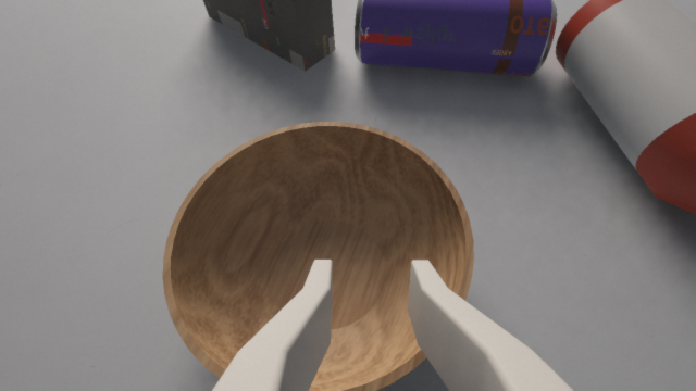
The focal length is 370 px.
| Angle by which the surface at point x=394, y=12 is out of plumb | 55 deg |
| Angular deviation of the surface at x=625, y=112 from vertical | 5 deg |
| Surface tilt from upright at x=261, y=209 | 48 deg |
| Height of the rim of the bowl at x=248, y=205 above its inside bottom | 5 cm |
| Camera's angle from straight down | 34 deg |
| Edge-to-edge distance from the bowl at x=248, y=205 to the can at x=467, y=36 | 10 cm |
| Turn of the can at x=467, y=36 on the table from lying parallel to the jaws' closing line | 11 deg |
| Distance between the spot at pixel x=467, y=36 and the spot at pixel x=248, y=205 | 18 cm |
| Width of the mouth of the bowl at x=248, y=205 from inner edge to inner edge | 13 cm |
